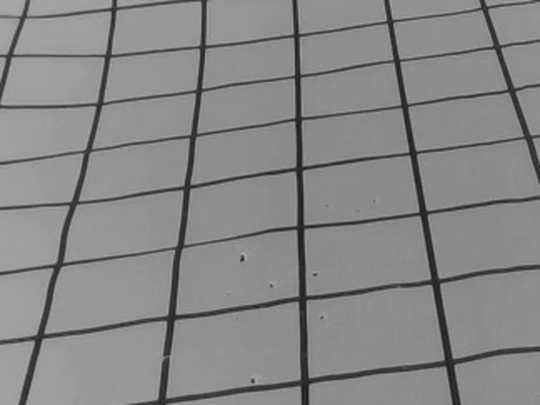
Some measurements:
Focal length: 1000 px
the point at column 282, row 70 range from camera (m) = 0.50
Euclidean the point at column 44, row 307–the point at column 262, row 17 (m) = 0.22
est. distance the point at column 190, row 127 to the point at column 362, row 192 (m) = 0.10
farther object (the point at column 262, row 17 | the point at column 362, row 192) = point at column 262, row 17
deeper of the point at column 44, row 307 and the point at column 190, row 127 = point at column 190, row 127
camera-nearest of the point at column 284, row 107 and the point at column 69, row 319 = point at column 69, row 319
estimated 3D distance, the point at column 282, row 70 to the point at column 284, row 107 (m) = 0.03
